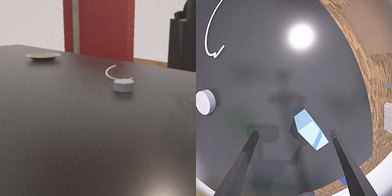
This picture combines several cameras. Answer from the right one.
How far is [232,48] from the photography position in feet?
0.53

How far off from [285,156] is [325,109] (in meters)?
0.17

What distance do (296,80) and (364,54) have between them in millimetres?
1422

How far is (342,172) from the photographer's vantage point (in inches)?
11.84

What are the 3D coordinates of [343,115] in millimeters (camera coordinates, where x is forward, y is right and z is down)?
(224, 130, 46)

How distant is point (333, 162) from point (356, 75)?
296 millimetres

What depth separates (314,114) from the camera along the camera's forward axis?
0.21 metres

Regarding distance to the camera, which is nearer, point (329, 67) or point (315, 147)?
point (315, 147)

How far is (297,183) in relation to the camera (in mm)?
282

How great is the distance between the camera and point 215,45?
0.496 feet

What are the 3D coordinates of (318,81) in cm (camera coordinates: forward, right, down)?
(19.7, 5.2, -3.6)

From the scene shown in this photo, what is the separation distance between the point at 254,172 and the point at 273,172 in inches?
2.79

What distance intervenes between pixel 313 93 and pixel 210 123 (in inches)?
11.43

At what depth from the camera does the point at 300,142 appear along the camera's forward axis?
22.8 cm

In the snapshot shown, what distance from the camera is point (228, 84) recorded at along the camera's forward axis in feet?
0.58

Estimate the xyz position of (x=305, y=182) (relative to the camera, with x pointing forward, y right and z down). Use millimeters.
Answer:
(284, 45, 343)

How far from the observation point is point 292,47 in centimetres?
17.6

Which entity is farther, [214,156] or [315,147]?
[214,156]

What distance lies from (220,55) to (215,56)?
1.1 cm

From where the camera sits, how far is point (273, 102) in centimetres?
19.8

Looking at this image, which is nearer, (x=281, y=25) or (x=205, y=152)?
(x=281, y=25)
